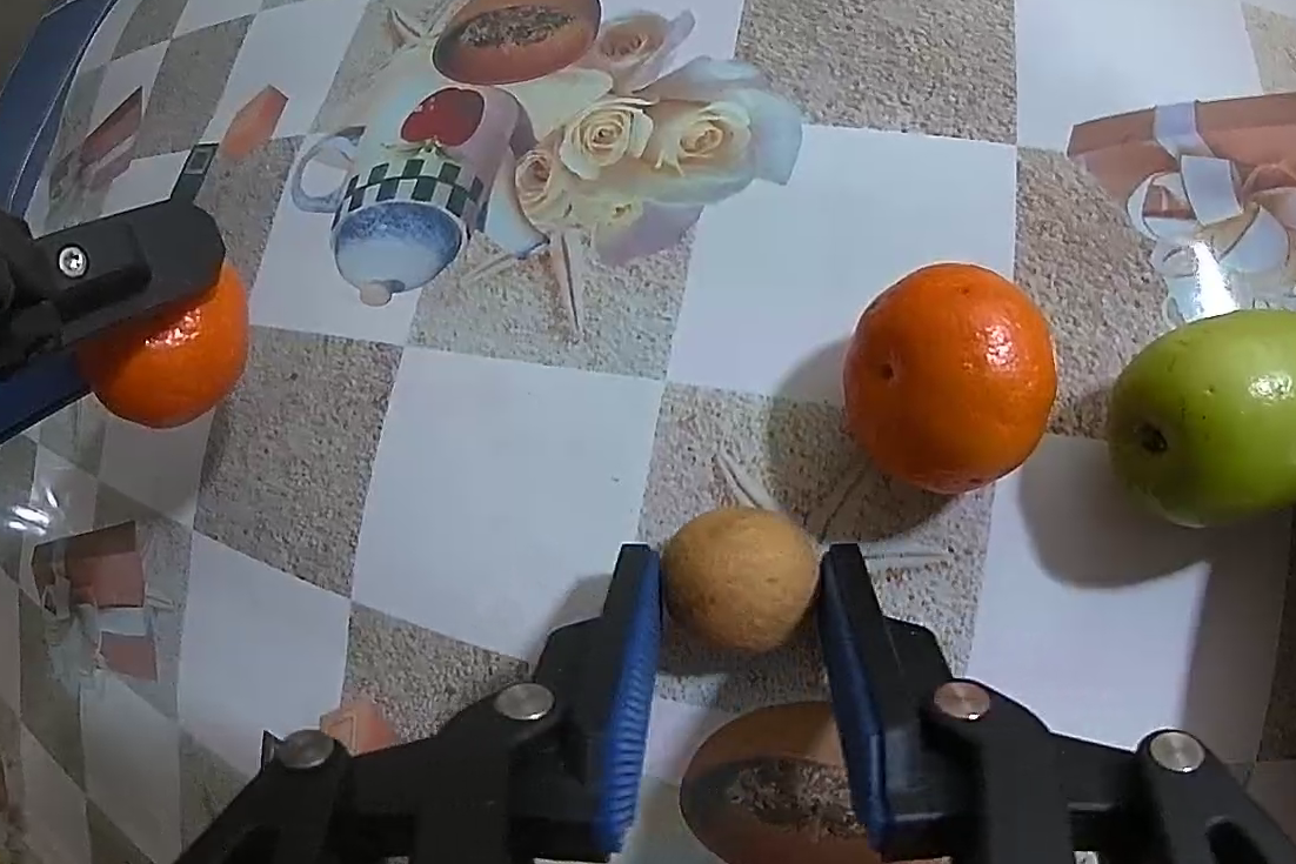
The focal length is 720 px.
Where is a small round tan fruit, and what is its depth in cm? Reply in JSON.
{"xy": [737, 568], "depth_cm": 11.1}
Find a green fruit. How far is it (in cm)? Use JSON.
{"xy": [1235, 414], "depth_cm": 9.0}
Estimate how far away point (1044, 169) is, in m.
0.138
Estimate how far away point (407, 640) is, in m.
0.141
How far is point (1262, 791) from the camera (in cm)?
9.8
